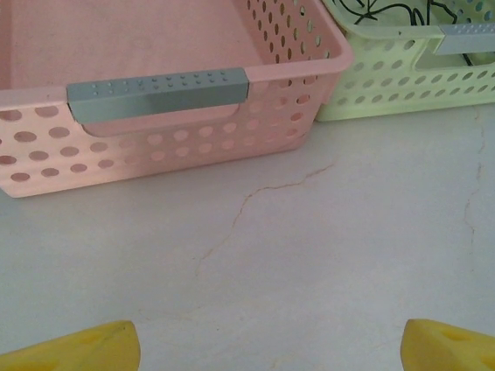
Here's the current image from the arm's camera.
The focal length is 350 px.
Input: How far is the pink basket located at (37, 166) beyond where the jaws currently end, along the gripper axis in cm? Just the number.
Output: 10.3
